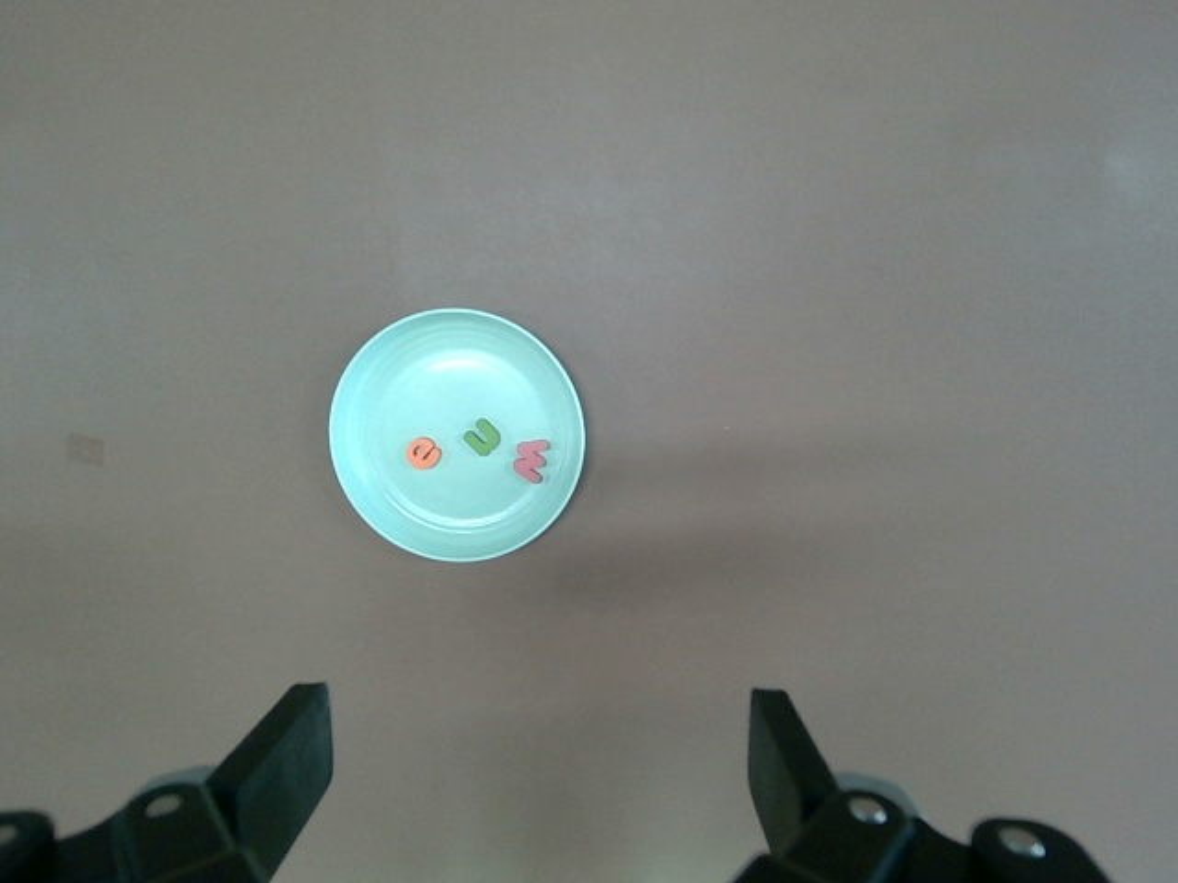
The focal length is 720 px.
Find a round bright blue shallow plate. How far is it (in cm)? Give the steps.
Pixel: (455, 433)
Edge pixels: (330, 435), (584, 435)
Size in the image = 584 - 330 = 254 px
Physical size ~ 19.8 cm
Distance from the camera = focal length * physical size / size in the image = 720 * 19.8 / 254 = 56.1 cm
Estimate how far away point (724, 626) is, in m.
0.594
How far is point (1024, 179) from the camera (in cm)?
53.6
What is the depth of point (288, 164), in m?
0.546
